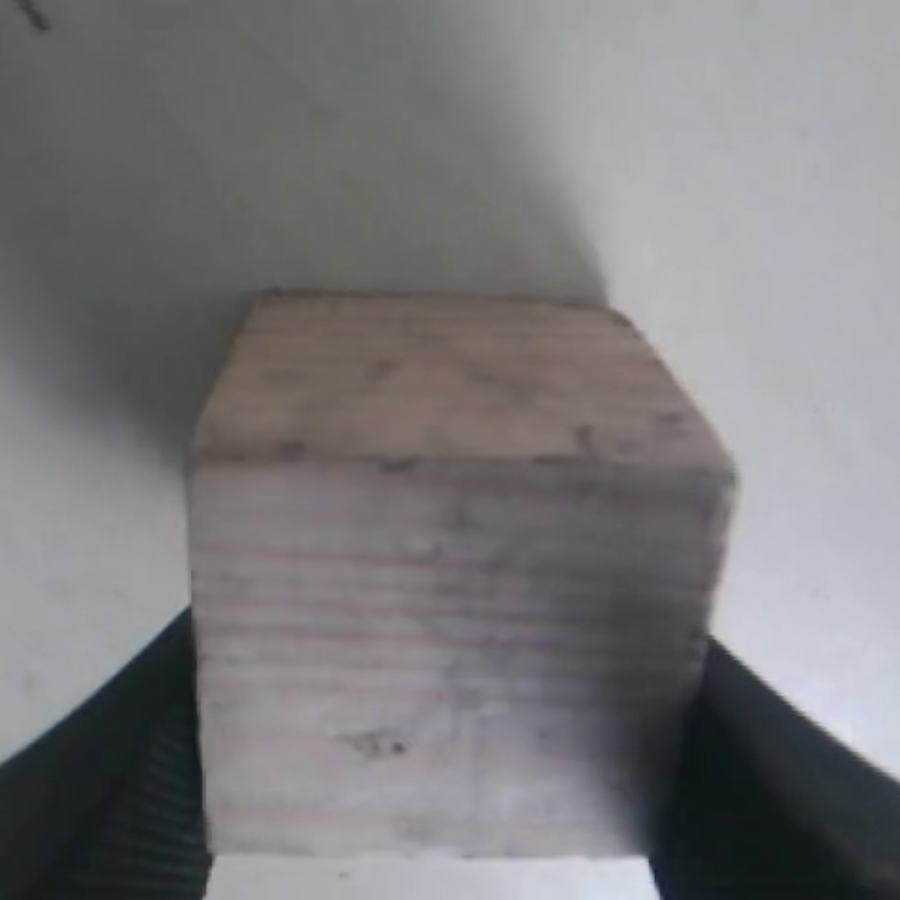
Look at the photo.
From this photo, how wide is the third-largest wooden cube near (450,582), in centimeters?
The third-largest wooden cube near (450,582): about 4.9 cm.
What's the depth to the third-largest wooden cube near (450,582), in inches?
Roughly 3.4 in.
